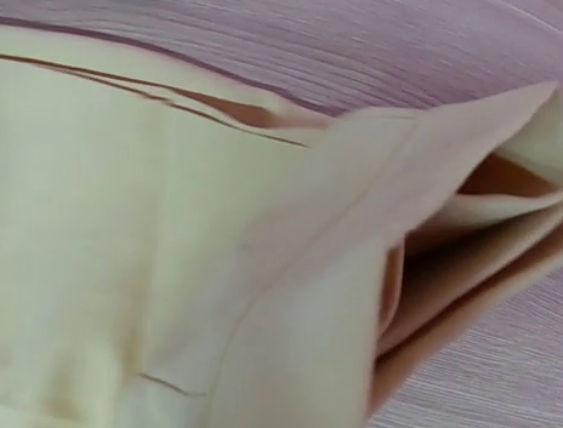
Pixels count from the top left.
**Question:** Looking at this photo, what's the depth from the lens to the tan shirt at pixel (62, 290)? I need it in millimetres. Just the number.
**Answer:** 212

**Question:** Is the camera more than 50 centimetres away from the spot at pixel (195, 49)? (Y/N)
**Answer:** N

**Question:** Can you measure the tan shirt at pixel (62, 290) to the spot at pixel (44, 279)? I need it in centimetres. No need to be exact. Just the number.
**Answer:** 1

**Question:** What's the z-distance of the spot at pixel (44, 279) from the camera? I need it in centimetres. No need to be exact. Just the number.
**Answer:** 21

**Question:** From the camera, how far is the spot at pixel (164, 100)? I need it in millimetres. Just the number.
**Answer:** 227

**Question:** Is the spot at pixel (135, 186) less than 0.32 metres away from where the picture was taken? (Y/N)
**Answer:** Y

